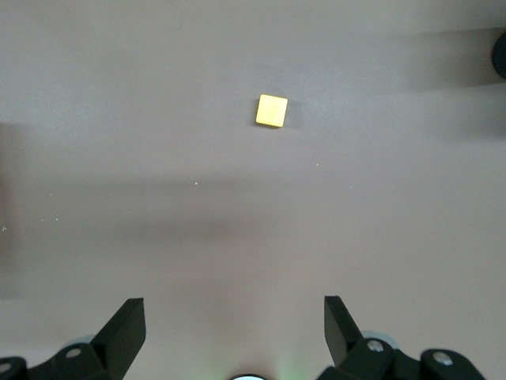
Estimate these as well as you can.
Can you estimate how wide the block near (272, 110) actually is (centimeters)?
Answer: About 5.1 centimeters across.
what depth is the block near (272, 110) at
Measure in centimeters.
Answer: Depth: 55.0 centimeters.
